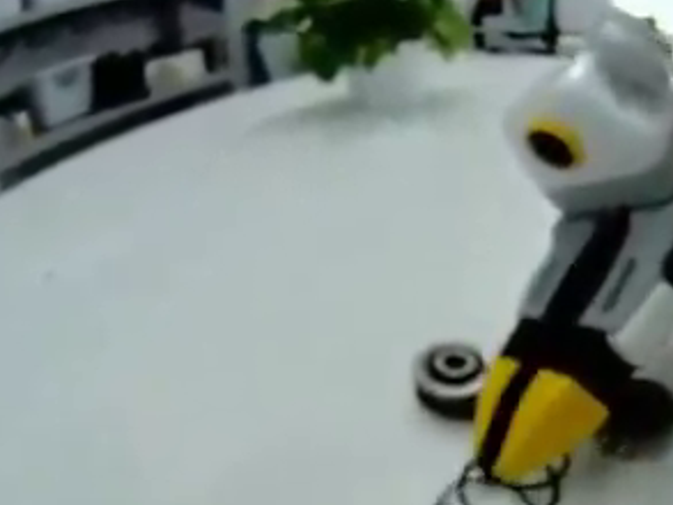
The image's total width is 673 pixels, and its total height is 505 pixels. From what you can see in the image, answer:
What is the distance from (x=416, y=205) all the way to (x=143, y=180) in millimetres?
433

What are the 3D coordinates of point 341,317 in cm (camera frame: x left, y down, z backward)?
(-0.3, 4.2, -31.5)

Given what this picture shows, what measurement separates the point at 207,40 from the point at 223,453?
9.561ft

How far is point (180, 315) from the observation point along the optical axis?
0.346m

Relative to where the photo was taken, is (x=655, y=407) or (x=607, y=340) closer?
(x=607, y=340)

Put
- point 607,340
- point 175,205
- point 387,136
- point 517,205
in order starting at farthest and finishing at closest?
1. point 387,136
2. point 175,205
3. point 517,205
4. point 607,340

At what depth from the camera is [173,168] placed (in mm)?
704

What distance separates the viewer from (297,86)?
1.274 meters

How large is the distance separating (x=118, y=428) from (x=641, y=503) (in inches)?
10.88

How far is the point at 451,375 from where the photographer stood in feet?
0.743

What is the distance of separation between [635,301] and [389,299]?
0.189 meters

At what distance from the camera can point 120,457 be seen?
23.2cm

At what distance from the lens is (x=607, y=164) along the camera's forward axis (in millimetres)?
169

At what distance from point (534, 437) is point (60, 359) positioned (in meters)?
0.326

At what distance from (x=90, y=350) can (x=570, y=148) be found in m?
0.333

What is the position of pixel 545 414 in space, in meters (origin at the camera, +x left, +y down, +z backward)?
(-0.074, 0.058, -0.157)

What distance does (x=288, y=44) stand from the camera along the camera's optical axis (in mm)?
1381

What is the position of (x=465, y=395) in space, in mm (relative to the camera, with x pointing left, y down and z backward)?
(-59, 67, -217)

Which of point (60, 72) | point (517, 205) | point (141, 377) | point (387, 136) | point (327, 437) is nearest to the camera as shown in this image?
point (327, 437)

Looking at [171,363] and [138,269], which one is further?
[138,269]

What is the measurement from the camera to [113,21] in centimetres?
224.8

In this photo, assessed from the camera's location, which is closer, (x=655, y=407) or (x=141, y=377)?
(x=655, y=407)

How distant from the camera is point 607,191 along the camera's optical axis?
182 mm
